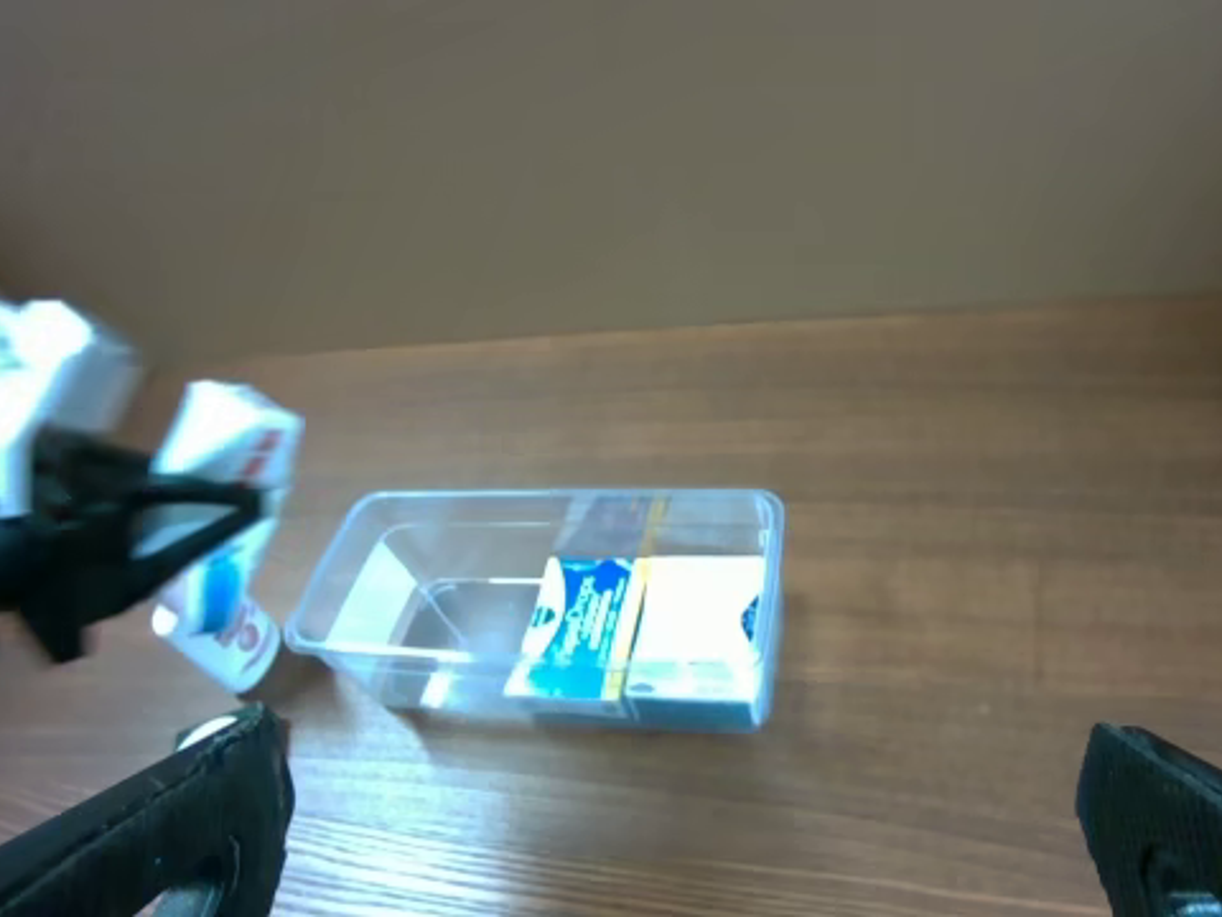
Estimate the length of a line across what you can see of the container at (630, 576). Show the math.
True span: about 31.6 cm
Edges: (299, 610), (782, 610)
Apparent span = 782 - 299 = 483 px
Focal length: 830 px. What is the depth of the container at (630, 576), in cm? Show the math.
Depth = focal length * true span / apparent span = 830 * 31.6 / 483 = 54.3 cm
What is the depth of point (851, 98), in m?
0.641
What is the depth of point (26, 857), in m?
0.061
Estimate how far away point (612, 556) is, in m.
0.587
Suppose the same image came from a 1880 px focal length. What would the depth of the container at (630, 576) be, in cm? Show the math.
Depth = focal length * true span / apparent span = 1880 * 31.6 / 483 = 123.0 cm
